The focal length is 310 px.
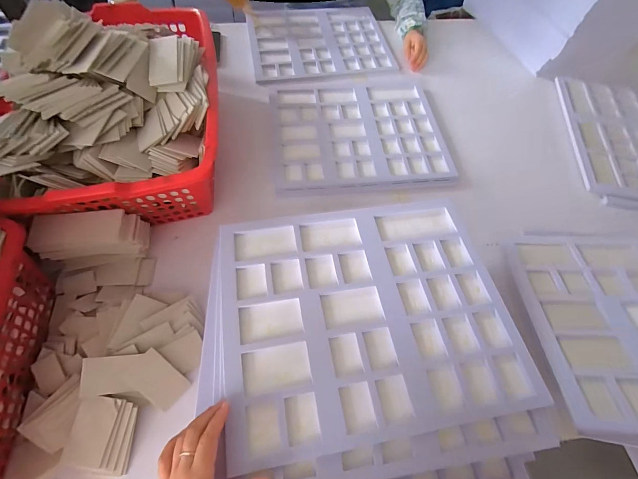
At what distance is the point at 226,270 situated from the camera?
0.490 metres

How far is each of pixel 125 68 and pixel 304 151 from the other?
0.379 metres

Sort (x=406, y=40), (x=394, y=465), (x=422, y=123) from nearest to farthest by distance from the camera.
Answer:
(x=394, y=465), (x=422, y=123), (x=406, y=40)

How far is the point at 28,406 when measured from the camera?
18.10 inches

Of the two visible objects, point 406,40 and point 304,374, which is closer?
point 304,374

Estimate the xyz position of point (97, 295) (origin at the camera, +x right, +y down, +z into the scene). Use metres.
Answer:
(-0.392, 0.099, 0.543)

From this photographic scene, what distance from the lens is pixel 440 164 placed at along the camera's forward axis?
739mm

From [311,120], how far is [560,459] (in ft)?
4.392

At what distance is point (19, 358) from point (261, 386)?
36.5cm

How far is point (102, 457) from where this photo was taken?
0.432 metres

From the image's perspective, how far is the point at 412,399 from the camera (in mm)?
414

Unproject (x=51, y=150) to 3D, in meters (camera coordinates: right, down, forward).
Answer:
(-0.436, -0.145, 0.495)

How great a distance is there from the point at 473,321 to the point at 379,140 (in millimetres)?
477

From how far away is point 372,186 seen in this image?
0.716m

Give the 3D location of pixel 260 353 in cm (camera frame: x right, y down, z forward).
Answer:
(-8.1, 15.8, 43.2)

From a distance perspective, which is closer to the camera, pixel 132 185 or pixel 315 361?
pixel 315 361

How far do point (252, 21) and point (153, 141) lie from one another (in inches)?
26.36

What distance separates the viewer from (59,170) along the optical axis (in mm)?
510

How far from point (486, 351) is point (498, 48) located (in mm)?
1063

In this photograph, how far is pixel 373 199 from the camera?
71.1 cm

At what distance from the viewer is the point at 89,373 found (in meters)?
0.450

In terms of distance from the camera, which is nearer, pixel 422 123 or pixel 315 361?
pixel 315 361

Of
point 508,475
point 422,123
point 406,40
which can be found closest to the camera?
point 508,475
